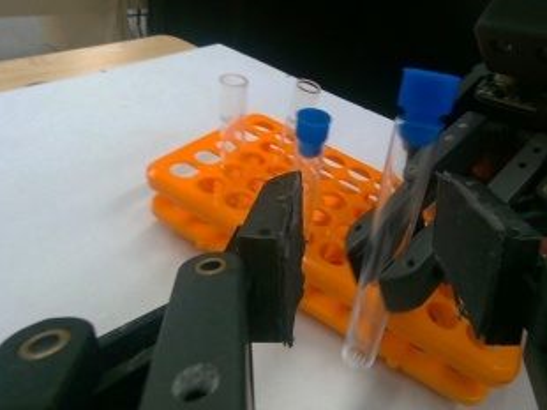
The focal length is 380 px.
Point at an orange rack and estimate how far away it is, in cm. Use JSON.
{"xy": [205, 189], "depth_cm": 25.0}
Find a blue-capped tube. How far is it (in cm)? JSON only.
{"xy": [429, 87], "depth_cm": 10.7}
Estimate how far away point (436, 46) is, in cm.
100.8
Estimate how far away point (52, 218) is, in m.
0.251
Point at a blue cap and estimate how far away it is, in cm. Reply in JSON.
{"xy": [311, 122], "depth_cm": 17.2}
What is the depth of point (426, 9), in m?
0.980
